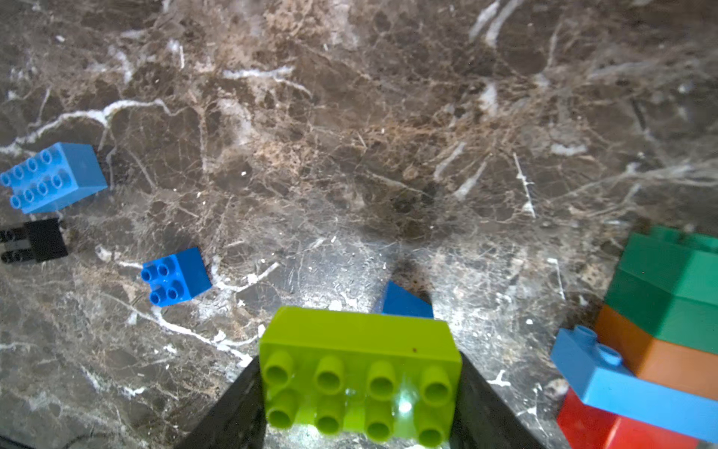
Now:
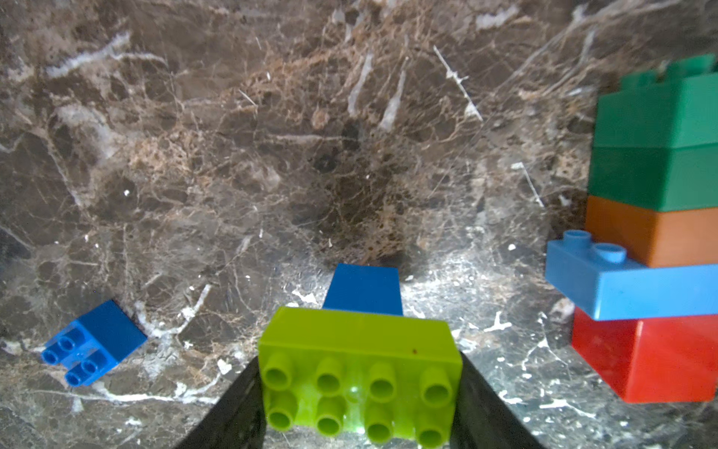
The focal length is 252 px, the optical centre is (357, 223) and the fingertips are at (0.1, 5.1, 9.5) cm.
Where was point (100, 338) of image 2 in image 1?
[185, 275]
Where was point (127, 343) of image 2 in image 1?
[199, 285]
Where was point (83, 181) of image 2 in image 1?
[215, 154]
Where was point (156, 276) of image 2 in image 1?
[239, 242]
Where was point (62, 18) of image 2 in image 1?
[250, 42]
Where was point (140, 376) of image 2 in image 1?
[192, 314]
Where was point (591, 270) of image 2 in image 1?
[590, 363]
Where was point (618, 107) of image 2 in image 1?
[643, 247]
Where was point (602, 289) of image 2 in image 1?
[594, 381]
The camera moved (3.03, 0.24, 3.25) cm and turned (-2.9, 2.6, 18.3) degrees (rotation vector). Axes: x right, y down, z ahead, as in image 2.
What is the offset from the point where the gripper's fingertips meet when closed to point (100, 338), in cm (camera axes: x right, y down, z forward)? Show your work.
Match in image 1: (185, 275)
Lens distortion: small
Without the rotation = (185, 275) rotated by (2.9, -2.6, -18.3) degrees = (194, 317)
Parallax in x = 194 - 100 = 94 px
Pixels from centre = 194 - 357 = -163 px
Depth = (focal length × move right - pixels from centre × move ahead) / parallax = (252 × 3.03 - (-163) × 3.25) / 94 = (763.56 - (-529.75)) / 94 = 1293.31 / 94 = 13.8 cm
Right of the camera ≈ -14.2 cm
Down from the camera ≈ 5.9 cm
Offset = (right, down, depth) - fingertips = (-14.2, 5.9, 13.8) - (0.1, 5.1, 9.5) = (-14.3, 0.8, 4.3) cm
Between the fingers? no
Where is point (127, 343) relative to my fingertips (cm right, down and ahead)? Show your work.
Match in image 1: (199, 285)
Lens distortion: small
Without the rotation = (199, 285) rotated by (2.9, -2.6, -18.3) degrees = (212, 322)
Parallax in x = 212 - 127 = 85 px
Pixels from centre = 212 - 357 = -145 px
Depth = (focal length × move right - pixels from centre × move ahead) / parallax = (252 × 3.03 - (-145) × 3.25) / 85 = (763.56 - (-471.25)) / 85 = 1234.81 / 85 = 14.5 cm
Right of the camera ≈ -13.3 cm
Down from the camera ≈ 6.5 cm
Offset = (right, down, depth) - fingertips = (-13.3, 6.5, 14.5) - (0.1, 5.1, 9.5) = (-13.4, 1.4, 5.0) cm
Between the fingers? no
